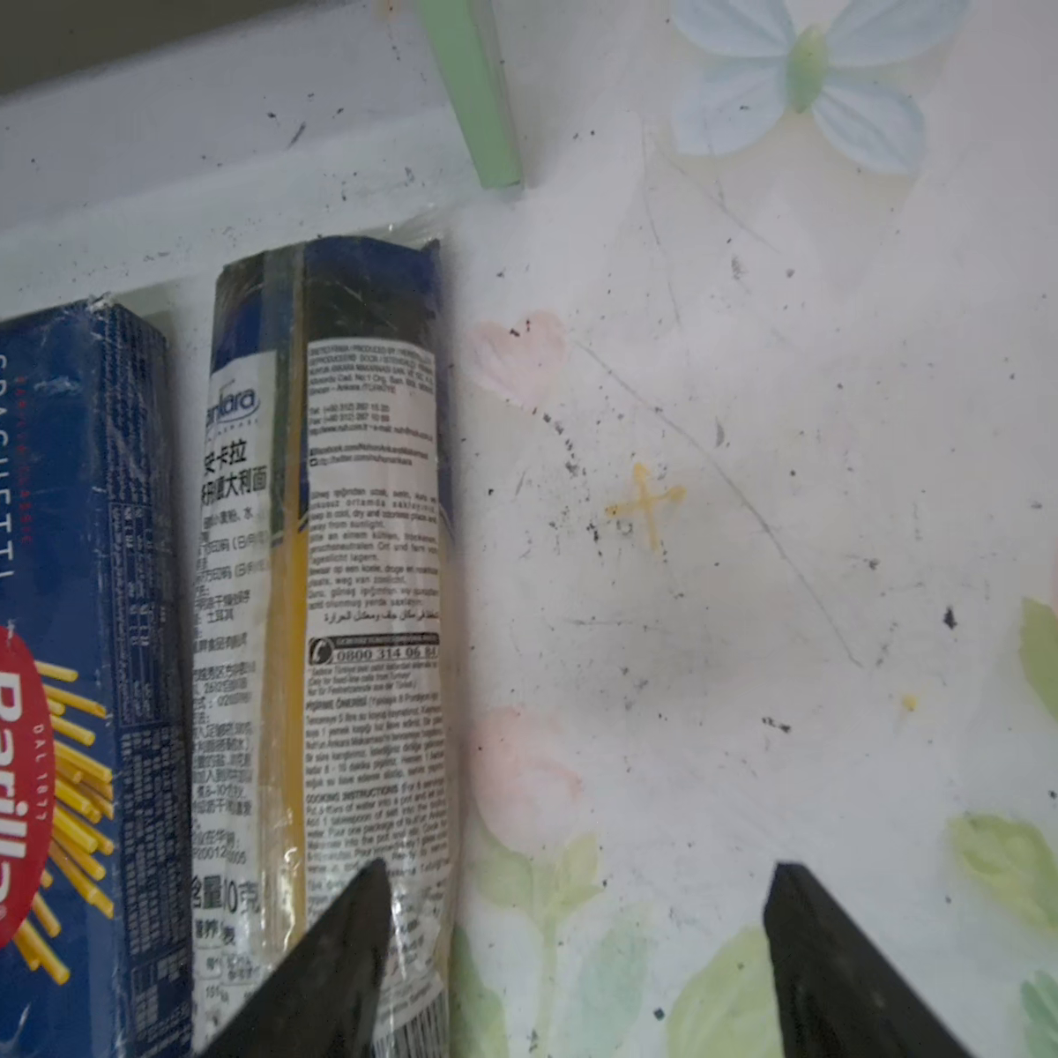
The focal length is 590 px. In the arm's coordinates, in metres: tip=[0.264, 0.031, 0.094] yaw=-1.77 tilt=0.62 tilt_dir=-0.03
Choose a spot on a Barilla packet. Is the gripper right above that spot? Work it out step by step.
Barilla packet: pixel (41, 784)
Spot straight below the gripper: (620, 779)
Offset right in the picture ~ -0.162 m
Offset up in the picture ~ 0.001 m
Picture right, in the arm's axes = (cos(yaw), sin(yaw)) = (cos(-1.77), sin(-1.77)) = (-0.198, -0.980)
Picture up, in the arm's axes = (-sin(yaw), cos(yaw)) = (0.980, -0.198)
Move = offset right * picture right + offset up * picture up = -0.162 * (-0.198, -0.980) + 0.001 * (0.980, -0.198) = (0.033, 0.159) m
Target = tip + move = (0.264, 0.031) + (0.033, 0.159) = (0.297, 0.190) m
Length of the move = sqrt(0.033**2 + 0.159**2) = 0.162 m
Lined up (within 0.02 m)? 0.162 >= 0.02, so no
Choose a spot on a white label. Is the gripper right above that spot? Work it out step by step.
White label: pixel (376, 795)
Spot straight below the gripper: (620, 779)
Offset right in the picture ~ -0.061 m
Offset up in the picture ~ 0.001 m
Picture right, in the arm's axes = (cos(yaw), sin(yaw)) = (cos(-1.77), sin(-1.77)) = (-0.198, -0.980)
Picture up, in the arm's axes = (-sin(yaw), cos(yaw)) = (0.980, -0.198)
Move = offset right * picture right + offset up * picture up = -0.061 * (-0.198, -0.980) + 0.001 * (0.980, -0.198) = (0.013, 0.060) m
Target = tip + move = (0.264, 0.031) + (0.013, 0.060) = (0.277, 0.091) m
Length of the move = sqrt(0.013**2 + 0.060**2) = 0.061 m
Lined up (within 0.02 m)? 0.061 >= 0.02, so no
